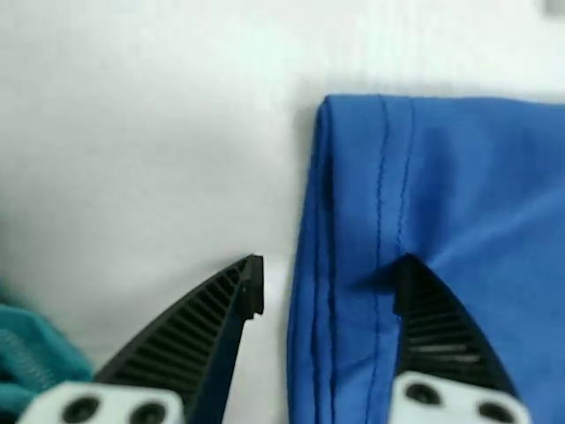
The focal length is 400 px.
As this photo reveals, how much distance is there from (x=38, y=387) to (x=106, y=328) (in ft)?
0.103

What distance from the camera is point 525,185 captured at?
113mm

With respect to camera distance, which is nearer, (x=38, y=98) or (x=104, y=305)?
(x=38, y=98)

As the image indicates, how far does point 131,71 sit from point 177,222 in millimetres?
41

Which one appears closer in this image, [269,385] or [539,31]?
[539,31]

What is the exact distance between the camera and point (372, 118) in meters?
0.105

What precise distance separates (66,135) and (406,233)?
97 mm

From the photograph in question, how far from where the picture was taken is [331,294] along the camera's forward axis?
0.404ft

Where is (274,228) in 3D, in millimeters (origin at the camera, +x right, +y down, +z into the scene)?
(-2, 4, 116)

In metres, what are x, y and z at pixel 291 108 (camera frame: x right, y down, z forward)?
(0.003, -0.027, 0.104)

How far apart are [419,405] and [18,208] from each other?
11.3cm

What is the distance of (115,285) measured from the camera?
0.403 ft

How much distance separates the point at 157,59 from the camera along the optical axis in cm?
9.9

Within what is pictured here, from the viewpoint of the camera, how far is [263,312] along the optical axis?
0.122m

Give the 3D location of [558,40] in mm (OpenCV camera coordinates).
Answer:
(69, -43, 98)

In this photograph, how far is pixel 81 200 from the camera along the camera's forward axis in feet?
0.368

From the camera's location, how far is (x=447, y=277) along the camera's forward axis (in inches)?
4.84

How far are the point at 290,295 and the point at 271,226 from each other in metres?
0.025

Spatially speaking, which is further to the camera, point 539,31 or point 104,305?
point 104,305

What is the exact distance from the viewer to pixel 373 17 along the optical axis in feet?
0.317
